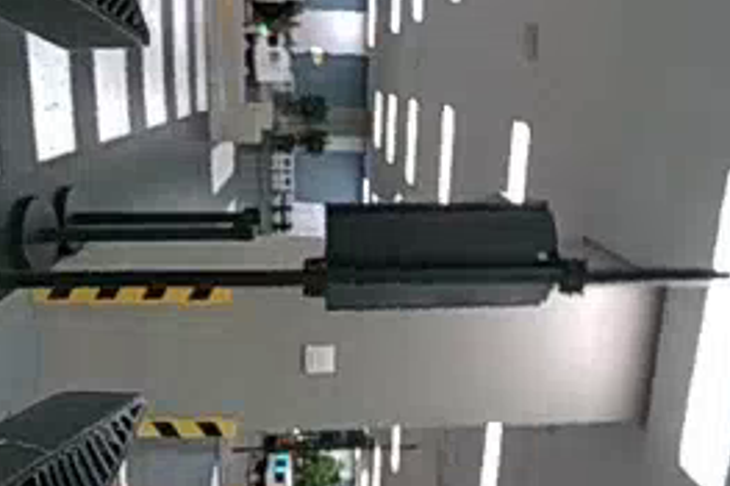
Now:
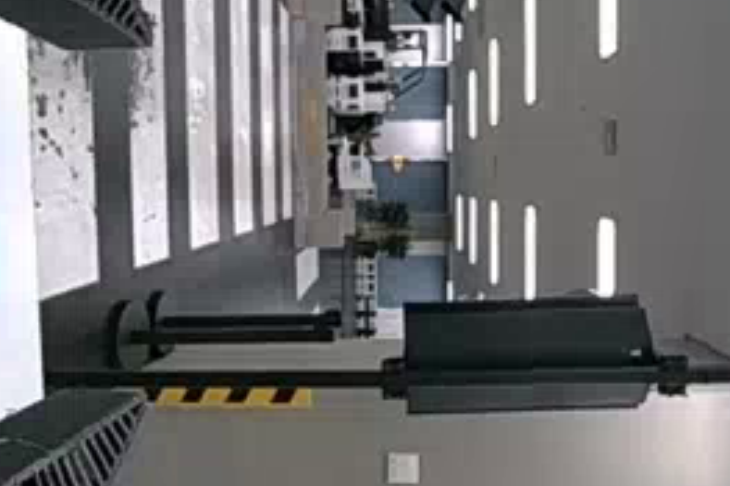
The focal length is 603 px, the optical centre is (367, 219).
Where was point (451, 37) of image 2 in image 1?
out of view
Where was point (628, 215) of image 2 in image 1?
[542, 121]
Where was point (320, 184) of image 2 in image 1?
[236, 75]
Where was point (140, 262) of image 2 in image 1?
[43, 154]
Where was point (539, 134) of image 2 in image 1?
[462, 34]
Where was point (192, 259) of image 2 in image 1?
[101, 152]
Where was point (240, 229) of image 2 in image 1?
[152, 121]
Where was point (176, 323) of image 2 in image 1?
[86, 220]
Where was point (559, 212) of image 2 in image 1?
[476, 115]
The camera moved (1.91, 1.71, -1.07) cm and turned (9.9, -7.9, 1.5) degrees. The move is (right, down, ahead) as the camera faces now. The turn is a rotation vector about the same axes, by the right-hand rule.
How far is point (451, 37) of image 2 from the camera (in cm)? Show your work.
Same point in image 1: out of view, so can't triangulate
Estimated depth ≈ 1150.3 cm
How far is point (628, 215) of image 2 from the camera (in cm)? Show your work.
Same point in image 1: (542, 121)
Lens distortion: small
With the camera's turn undone = (542, 121) rotated by (-9.9, 7.9, -1.5) degrees = (632, 218)
Disparity in x = 632 - 628 = 4 px, too small to triangulate
Estimated depth ≈ 402.1 cm
